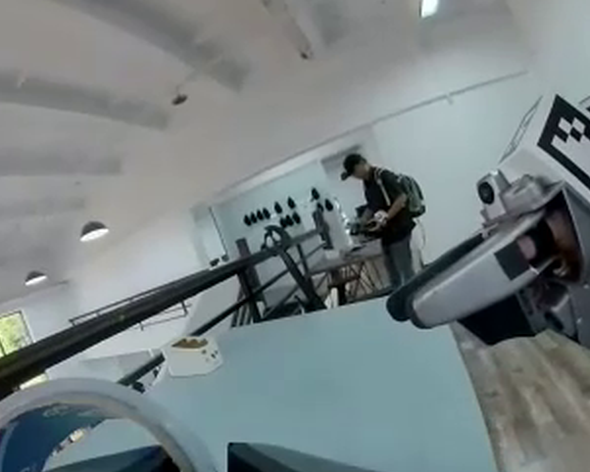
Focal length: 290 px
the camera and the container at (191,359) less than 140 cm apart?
yes

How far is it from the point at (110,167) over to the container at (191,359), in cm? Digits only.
521.0

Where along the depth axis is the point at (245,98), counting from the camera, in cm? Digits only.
449.0

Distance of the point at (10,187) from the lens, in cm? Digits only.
321.7

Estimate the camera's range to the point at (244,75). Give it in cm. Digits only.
444.3

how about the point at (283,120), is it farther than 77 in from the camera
yes

